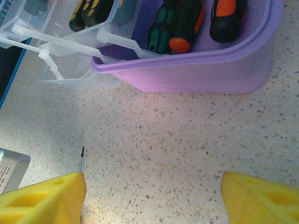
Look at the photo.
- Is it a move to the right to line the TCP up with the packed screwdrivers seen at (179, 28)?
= Yes
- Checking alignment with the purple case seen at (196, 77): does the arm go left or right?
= right
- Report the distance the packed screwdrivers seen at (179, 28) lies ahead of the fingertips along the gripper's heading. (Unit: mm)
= 134
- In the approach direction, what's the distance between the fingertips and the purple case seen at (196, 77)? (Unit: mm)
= 66
